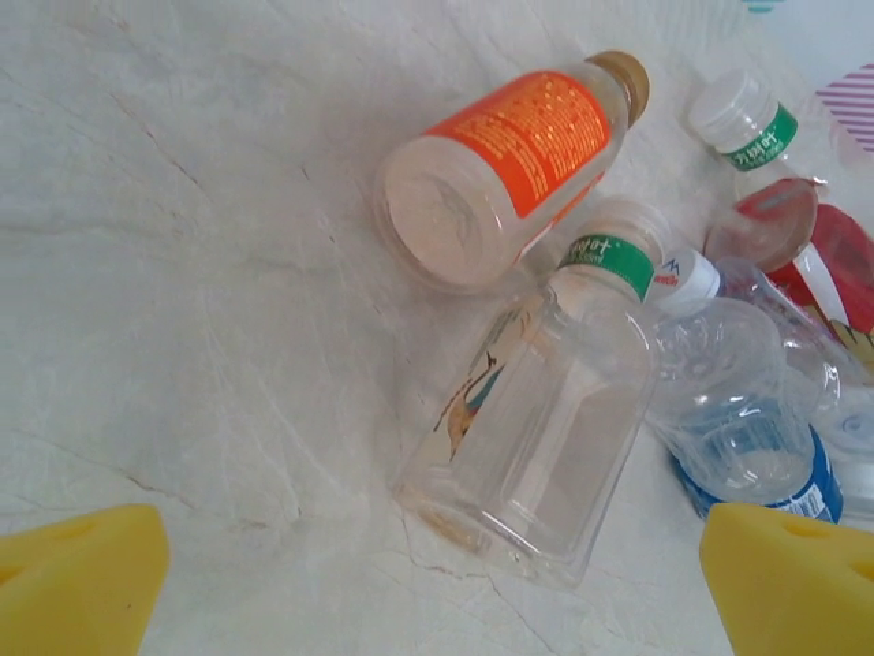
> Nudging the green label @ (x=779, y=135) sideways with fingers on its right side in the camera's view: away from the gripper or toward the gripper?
toward the gripper
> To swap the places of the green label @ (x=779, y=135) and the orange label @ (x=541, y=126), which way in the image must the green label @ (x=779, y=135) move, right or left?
left
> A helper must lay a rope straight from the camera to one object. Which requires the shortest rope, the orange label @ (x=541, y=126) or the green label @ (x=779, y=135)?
the orange label
